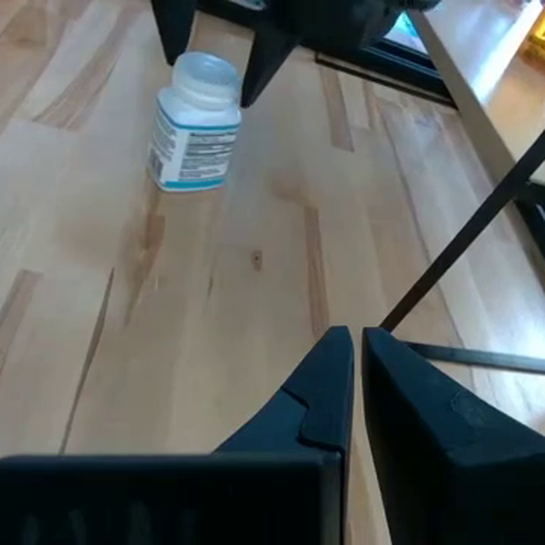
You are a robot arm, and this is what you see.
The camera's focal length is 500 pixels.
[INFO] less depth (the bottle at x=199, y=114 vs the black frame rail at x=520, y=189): black frame rail
